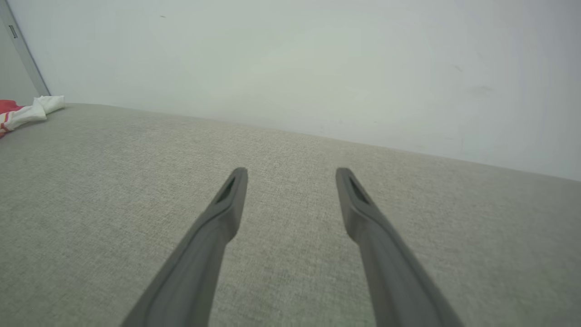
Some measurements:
From the lens, the pale wall at (317, 59) is about 17 inches away.
The spot at (470, 266) has a depth from the camera of 6 inches.
In this photo, of the spot at (336, 80) and the spot at (327, 168), the more distant one is the spot at (336, 80).
The camera sees the spot at (437, 97) at a depth of 16 inches.
The distance between the lens and the spot at (275, 197) is 8 inches.
From where the picture was taken, the spot at (209, 26) is about 19 inches away.
distance from the spot at (336, 80) to the pale wall at (317, 59) is roughly 2 inches
The distance from the spot at (66, 196) to the spot at (470, 266) is 13 inches.
